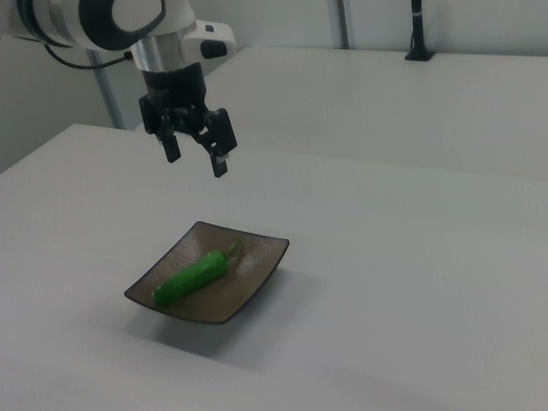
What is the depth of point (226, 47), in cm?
80.8
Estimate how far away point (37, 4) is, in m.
0.687
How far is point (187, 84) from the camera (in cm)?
82.0
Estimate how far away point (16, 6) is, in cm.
70.2
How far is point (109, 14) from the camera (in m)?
0.670
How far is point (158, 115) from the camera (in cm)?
92.0
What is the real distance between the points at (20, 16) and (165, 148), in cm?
27.7
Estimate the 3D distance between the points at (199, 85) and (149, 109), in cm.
10.4
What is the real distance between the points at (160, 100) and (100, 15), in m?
0.175
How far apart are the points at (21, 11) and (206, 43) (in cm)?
20.9
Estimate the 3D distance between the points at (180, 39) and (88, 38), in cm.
12.8
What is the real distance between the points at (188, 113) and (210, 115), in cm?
4.1
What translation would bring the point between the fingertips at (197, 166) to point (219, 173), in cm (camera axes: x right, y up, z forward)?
3.8, -1.1, -3.2
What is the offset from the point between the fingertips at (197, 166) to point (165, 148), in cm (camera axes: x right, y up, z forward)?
-4.7, 2.6, 0.0
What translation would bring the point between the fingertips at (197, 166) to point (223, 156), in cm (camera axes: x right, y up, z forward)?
4.6, 1.2, -4.2
